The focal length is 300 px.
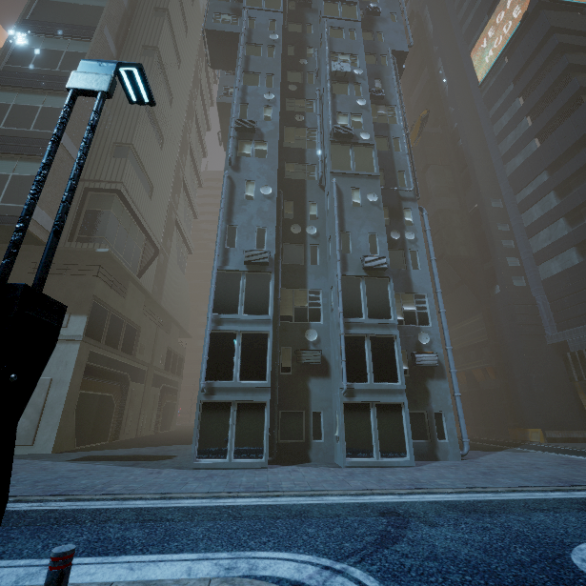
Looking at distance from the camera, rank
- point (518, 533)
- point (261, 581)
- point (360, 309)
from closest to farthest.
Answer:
1. point (261, 581)
2. point (518, 533)
3. point (360, 309)

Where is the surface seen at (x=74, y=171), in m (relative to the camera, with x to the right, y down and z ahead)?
(-2.24, -1.24, 3.16)

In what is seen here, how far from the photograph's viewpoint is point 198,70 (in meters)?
43.4

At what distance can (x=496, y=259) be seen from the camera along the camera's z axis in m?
29.1

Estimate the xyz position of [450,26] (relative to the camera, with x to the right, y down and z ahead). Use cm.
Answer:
(2204, -3735, 4250)

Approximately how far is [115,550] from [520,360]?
30.5m

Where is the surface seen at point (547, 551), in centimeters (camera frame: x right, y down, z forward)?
(418, 424, 495)

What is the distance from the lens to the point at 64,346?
59.6 ft

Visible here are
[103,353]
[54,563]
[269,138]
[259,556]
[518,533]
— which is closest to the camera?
[54,563]

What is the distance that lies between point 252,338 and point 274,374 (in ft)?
7.48

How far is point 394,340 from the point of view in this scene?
14.5 metres

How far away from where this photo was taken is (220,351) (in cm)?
1367

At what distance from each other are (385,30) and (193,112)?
87.6 feet

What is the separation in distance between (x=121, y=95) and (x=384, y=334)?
2890cm

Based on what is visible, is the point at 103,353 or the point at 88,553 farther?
the point at 103,353

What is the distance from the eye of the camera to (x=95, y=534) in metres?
5.67

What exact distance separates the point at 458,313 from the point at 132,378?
33311 millimetres

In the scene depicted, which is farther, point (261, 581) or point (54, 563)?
point (261, 581)

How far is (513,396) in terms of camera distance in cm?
2636

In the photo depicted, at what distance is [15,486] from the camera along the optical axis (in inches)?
358

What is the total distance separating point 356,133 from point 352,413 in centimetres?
1636

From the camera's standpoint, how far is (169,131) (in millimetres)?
32402
